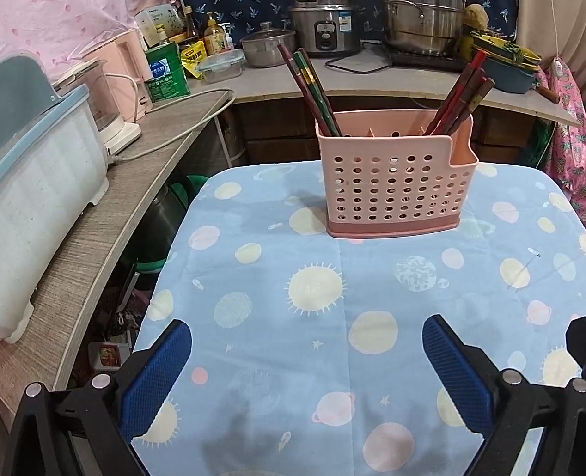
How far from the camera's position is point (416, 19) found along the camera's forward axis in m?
0.584

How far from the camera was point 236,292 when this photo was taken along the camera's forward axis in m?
0.330

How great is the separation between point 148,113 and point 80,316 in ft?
1.944

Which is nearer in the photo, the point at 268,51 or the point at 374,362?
the point at 374,362

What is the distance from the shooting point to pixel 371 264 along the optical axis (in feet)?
1.075

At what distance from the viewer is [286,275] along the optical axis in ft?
1.104

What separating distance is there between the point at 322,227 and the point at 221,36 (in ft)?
3.176

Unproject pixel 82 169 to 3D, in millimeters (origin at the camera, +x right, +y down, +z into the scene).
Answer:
(-318, -101, 334)

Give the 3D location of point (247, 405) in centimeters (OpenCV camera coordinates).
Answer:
(-4.6, 16.4, 24.2)

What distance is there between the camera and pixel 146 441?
0.217 metres

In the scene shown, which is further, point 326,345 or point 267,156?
point 267,156

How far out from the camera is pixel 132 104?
1.880 ft

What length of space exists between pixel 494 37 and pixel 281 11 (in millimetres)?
845

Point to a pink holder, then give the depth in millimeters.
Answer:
(396,176), 281 millimeters

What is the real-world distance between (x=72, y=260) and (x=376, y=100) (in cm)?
76.6

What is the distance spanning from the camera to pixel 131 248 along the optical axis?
1.990 ft

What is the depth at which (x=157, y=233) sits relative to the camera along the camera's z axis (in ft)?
2.019

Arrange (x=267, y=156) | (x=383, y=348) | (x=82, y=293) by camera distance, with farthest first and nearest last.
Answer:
(x=267, y=156) → (x=82, y=293) → (x=383, y=348)

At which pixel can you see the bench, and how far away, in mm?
[257, 305], 315 mm
